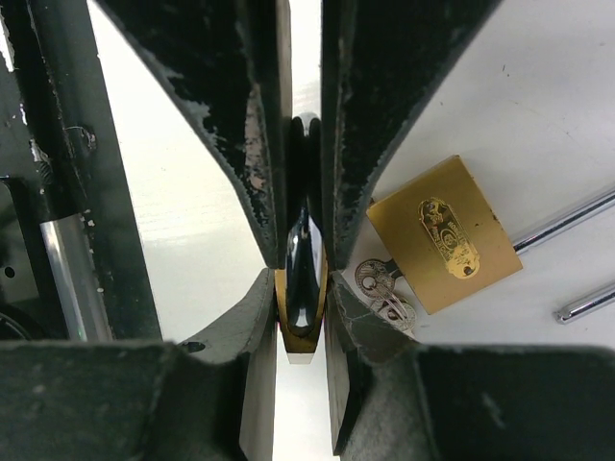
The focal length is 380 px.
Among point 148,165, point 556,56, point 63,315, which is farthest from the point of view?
point 63,315

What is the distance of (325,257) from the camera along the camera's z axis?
10.2 cm

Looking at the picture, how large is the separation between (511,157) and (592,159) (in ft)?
0.104

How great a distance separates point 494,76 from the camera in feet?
0.508

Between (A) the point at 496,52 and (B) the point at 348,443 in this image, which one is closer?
(B) the point at 348,443

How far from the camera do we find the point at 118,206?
21.2cm

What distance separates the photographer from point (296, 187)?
0.313 ft

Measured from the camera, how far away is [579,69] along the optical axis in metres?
0.150

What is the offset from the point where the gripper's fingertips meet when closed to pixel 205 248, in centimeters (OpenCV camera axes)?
(-5.0, -0.8, 4.1)

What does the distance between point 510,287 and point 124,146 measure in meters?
0.198

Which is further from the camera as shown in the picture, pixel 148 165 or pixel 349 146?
pixel 148 165

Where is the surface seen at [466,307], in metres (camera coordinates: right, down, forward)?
(0.075, 0.036, 0.175)

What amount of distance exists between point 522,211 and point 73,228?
0.761ft

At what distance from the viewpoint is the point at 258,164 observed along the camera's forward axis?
2.79 inches

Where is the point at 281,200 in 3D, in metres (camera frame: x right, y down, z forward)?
(-0.006, -0.007, 0.082)

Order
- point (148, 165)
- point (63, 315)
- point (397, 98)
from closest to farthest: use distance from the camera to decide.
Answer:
point (397, 98)
point (148, 165)
point (63, 315)

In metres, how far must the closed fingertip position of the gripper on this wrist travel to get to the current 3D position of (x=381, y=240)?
0.038

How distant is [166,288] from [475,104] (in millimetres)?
174

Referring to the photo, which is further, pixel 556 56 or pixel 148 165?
pixel 148 165

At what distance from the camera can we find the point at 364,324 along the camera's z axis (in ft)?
0.291

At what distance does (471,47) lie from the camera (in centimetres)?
15.4

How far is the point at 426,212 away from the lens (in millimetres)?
155

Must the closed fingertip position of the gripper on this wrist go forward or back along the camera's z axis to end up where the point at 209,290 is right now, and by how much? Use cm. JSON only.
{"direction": "forward", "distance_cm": 4.6}

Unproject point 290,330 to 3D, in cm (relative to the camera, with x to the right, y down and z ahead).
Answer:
(-0.5, 3.0, 11.2)

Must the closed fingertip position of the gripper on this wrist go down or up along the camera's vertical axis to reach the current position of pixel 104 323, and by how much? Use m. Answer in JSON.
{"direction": "down", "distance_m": 0.039}

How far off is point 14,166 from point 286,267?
0.594ft

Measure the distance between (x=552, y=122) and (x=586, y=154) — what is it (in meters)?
0.020
